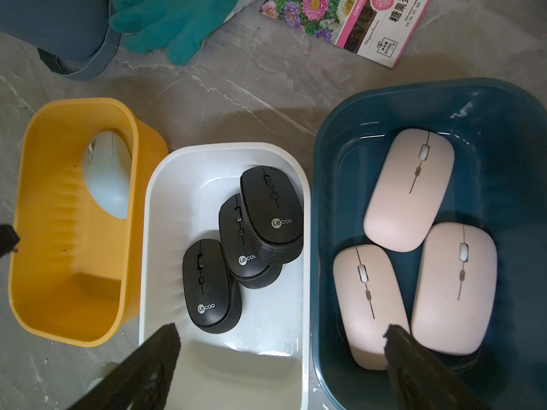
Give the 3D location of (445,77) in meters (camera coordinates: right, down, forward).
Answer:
(0.174, -0.121, 0.234)

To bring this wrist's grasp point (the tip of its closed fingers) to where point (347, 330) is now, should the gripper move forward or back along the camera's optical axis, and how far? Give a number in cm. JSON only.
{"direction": "forward", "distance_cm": 12.4}

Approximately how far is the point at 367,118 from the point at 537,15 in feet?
0.63

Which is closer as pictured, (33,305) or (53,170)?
(33,305)

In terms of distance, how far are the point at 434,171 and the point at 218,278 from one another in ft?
0.76

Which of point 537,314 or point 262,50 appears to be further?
point 262,50

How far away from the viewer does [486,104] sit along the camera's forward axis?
0.586 feet

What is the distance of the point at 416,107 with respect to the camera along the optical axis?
0.650 feet

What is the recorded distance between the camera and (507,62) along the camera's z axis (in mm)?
222

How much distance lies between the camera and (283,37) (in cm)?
27.6

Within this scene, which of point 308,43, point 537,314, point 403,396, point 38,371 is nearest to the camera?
point 403,396

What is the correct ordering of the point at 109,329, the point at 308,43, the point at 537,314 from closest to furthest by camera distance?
1. the point at 537,314
2. the point at 109,329
3. the point at 308,43

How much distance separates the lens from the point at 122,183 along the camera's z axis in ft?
0.91

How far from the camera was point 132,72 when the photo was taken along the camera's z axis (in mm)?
320

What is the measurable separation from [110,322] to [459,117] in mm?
406

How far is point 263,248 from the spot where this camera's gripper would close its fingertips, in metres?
0.11

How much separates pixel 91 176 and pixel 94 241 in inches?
3.67

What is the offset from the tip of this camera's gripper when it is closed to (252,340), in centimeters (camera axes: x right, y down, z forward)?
(-2.5, 9.3, 16.7)

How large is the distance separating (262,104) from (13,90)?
0.42 m

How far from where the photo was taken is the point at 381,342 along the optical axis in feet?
0.69

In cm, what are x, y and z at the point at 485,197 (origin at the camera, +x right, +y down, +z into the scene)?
(19.5, -0.6, 21.2)

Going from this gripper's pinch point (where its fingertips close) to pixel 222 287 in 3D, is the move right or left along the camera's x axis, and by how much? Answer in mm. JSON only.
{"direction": "left", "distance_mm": 55}

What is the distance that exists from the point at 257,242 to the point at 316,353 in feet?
0.31

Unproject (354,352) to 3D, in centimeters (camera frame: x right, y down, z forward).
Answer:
(7.6, 13.0, 21.8)

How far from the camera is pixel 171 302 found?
0.835ft

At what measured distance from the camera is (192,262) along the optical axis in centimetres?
25.9

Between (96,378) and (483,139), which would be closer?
(483,139)
